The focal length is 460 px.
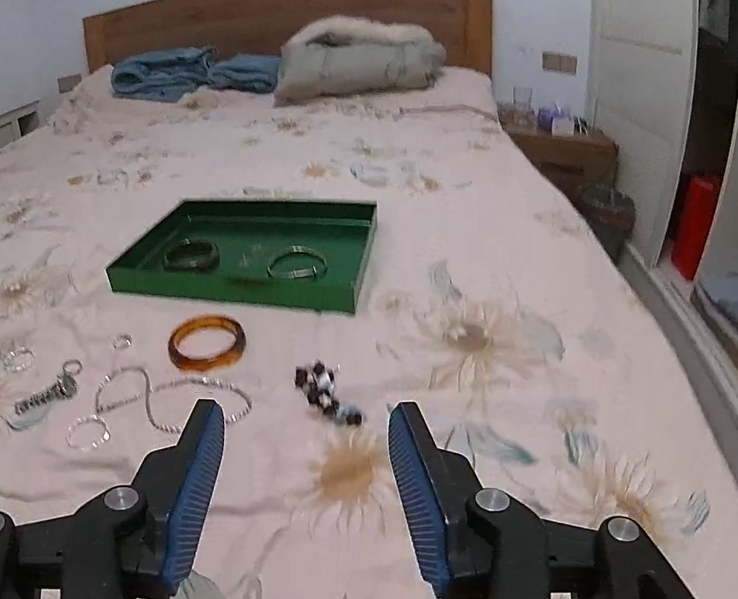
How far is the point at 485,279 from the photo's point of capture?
0.51 m

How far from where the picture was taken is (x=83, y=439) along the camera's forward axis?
31.4 cm

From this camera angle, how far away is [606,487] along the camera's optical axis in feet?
0.93

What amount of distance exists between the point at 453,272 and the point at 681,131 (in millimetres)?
1171

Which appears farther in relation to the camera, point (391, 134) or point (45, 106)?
point (45, 106)

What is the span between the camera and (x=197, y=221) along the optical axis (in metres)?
0.66

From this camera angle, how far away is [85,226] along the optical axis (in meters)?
0.65

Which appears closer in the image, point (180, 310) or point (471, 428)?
point (471, 428)

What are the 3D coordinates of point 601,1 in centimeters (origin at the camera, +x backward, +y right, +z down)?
(-145.8, 104.2, -123.3)

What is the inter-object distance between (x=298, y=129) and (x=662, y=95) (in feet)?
3.94

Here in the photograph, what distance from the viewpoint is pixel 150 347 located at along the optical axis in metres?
0.41

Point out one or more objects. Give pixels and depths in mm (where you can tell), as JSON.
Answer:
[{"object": "translucent amber bangle", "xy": [208, 352]}, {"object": "thin silver bangle", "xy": [298, 263]}, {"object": "floral pink bed", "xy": [481, 381], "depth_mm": 381}, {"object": "green tray", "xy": [358, 259]}, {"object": "dark bangle", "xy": [191, 256]}]

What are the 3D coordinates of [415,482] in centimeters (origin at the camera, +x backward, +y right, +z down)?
(-9.3, 1.1, 3.9)

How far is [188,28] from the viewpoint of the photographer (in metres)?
1.66

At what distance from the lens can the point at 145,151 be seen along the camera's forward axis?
1038 mm

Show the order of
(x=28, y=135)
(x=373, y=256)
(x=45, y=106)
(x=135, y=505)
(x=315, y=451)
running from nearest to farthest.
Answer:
(x=135, y=505) → (x=315, y=451) → (x=373, y=256) → (x=28, y=135) → (x=45, y=106)

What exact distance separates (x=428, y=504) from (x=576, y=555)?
32 mm

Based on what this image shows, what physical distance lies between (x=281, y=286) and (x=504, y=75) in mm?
1738
